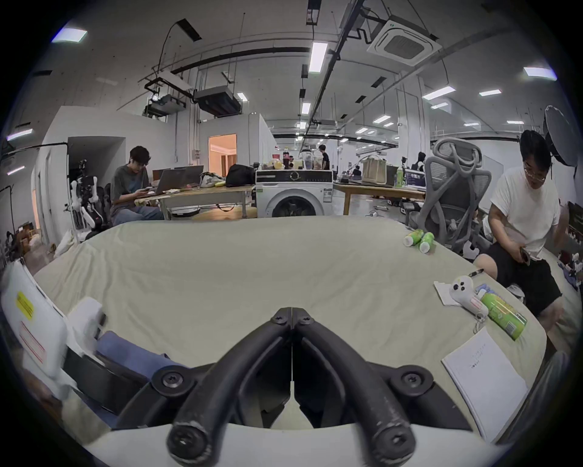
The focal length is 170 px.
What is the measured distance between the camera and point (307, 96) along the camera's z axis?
247.35 inches

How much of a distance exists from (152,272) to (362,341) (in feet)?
1.789

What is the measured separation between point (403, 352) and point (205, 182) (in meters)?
1.536

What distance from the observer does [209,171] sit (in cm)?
567.1

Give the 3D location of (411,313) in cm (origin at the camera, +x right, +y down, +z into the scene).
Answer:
(24.0, 15.8, 26.5)

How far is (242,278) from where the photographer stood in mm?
402

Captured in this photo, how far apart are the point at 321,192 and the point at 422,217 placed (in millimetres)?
785

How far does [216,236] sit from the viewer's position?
68.1cm

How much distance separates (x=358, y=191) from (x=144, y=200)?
163.7 centimetres

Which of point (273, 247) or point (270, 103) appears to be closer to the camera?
point (273, 247)

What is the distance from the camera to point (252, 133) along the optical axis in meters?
5.365

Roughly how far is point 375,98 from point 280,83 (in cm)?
412.4

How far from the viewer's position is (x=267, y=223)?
877mm

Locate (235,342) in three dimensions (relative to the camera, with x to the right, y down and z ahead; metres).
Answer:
(-0.088, 0.172, 0.230)

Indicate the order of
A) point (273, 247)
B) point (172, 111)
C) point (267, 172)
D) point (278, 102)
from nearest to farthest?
point (273, 247), point (267, 172), point (172, 111), point (278, 102)

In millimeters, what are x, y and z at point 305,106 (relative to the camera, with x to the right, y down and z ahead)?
(562, -4922, 5499)

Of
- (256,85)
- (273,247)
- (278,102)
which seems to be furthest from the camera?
(278,102)

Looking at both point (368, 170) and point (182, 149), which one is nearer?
point (368, 170)

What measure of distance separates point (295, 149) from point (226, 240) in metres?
7.688

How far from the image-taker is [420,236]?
59.9 cm

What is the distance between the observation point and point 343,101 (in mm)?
6509

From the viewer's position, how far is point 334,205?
1309 mm
